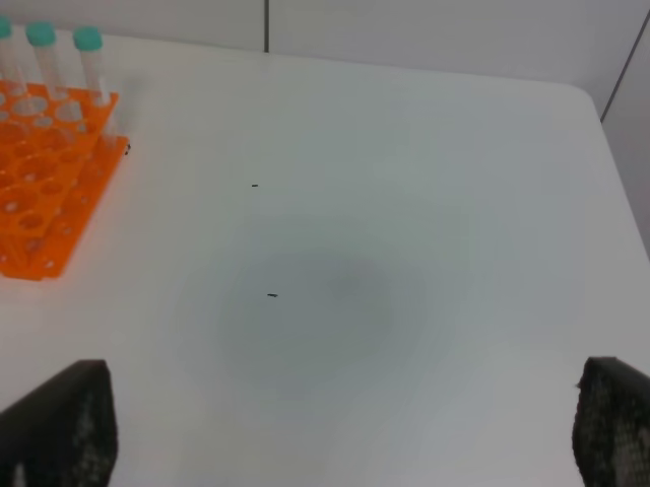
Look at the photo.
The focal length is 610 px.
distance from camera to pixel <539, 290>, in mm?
480 millimeters

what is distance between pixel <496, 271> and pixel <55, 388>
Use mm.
431 millimeters

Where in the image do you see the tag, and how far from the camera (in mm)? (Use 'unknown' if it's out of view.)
unknown

